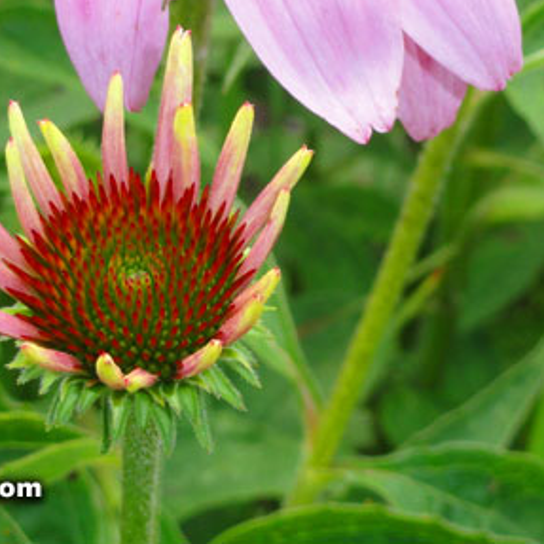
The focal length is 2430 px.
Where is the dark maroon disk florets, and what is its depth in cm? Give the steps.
Pixel: (133, 275)
Endpoints: (25, 300), (243, 256)
Size in the image = sqrt((243 - 25)^2 + (300 - 256)^2) = 222 px
True size: about 2.0 cm
Depth = focal length * true size / size in the image = 2430 * 2.0 / 222 = 21.9 cm
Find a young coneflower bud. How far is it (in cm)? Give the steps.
Pixel: (124, 262)
Endpoints: (14, 361), (309, 152)
Size in the image = sqrt((309 - 14)^2 + (361 - 152)^2) = 362 px
True size: about 3.3 cm
Depth = focal length * true size / size in the image = 2430 * 3.3 / 362 = 22.2 cm
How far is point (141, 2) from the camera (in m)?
0.230
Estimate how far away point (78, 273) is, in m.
0.221
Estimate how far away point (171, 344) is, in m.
0.222
